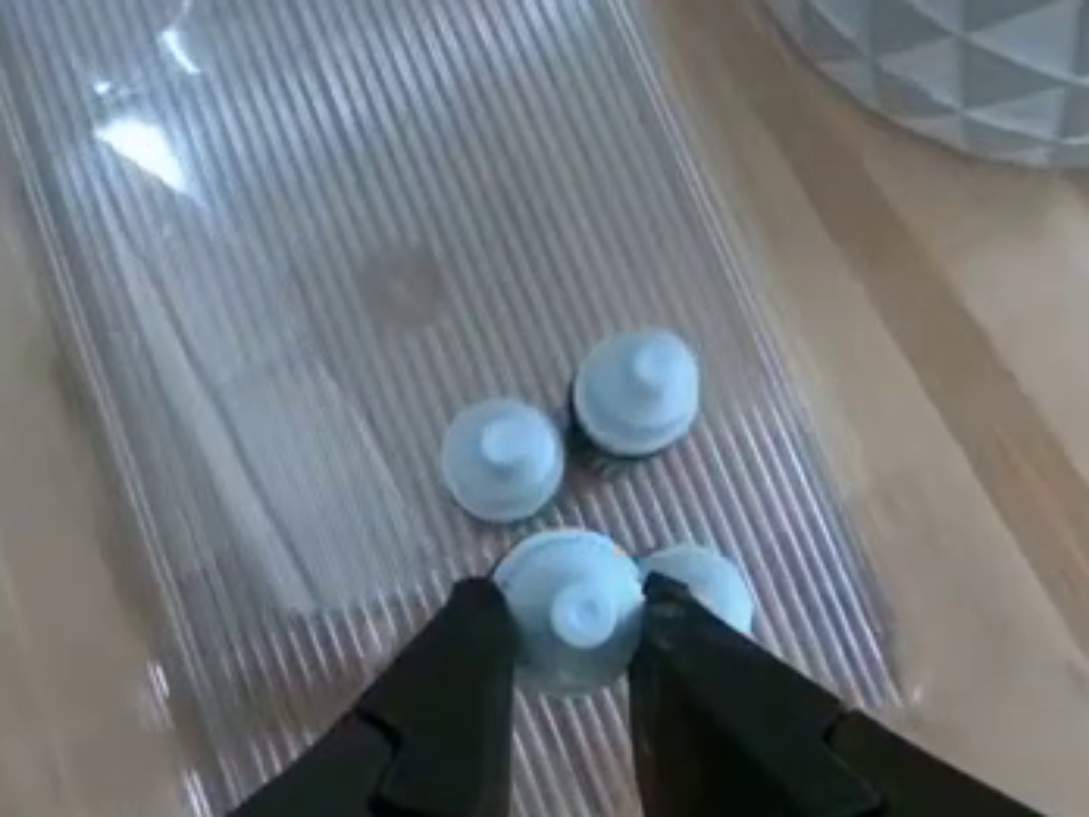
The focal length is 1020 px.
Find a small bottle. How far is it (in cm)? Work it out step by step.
Location: (633, 395)
Endpoints: (571, 394), (699, 394)
Span in pixels = 699 - 571 = 128 px
Real span ≈ 2.1 cm
Depth = focal length · real span / span in pixels = 1020 · 2.1 / 128 = 16.7 cm
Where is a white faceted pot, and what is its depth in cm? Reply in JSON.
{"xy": [1031, 10], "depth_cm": 14.1}
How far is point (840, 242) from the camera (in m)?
0.186
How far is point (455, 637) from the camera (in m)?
0.090
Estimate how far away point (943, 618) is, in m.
0.177
